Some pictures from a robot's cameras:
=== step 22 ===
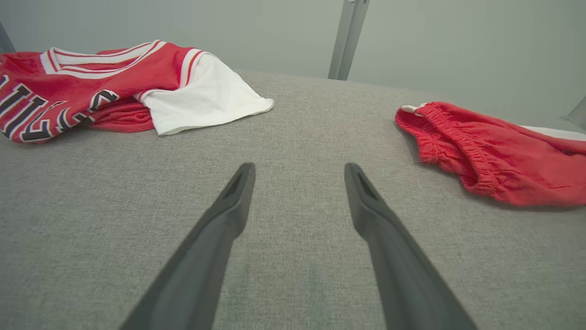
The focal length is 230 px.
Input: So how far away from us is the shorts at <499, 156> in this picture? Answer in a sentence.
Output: The shorts at <499, 156> appear at a camera distance of 22 cm.
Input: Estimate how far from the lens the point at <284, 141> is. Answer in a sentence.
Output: From the viewpoint of this photo, the point at <284, 141> is 23 cm away.
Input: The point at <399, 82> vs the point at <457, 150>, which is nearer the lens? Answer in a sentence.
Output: Comparing how far the point at <399, 82> and the point at <457, 150> are from the camera, the nearer is the point at <457, 150>.
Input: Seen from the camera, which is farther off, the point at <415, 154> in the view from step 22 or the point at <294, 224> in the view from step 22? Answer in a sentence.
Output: Ranking the point at <415, 154> in the view from step 22 and the point at <294, 224> in the view from step 22 by depth, the farther comes out as the point at <415, 154> in the view from step 22.
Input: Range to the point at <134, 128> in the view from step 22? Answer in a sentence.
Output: Judging by eye, the point at <134, 128> in the view from step 22 is 22 cm from the camera.
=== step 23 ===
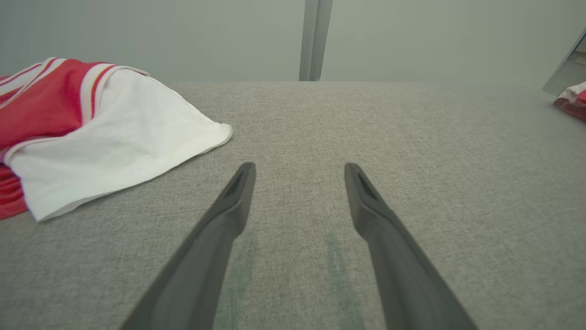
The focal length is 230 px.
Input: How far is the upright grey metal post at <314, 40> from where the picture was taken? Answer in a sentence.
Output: Along the camera's viewing axis, the upright grey metal post at <314, 40> is 55 cm out.
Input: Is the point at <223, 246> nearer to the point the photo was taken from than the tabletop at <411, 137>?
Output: Yes
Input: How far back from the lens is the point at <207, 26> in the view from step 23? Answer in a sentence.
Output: From the lens, the point at <207, 26> in the view from step 23 is about 47 cm away.
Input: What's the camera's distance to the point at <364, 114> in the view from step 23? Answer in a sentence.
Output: Along the camera's viewing axis, the point at <364, 114> in the view from step 23 is 23 cm out.
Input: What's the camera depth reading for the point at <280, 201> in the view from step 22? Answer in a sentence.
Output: Measured from the camera, the point at <280, 201> in the view from step 22 is 18 cm away.
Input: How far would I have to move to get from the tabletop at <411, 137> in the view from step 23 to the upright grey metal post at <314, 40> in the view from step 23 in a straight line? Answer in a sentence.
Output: The distance separating the tabletop at <411, 137> in the view from step 23 and the upright grey metal post at <314, 40> in the view from step 23 is roughly 44 cm.
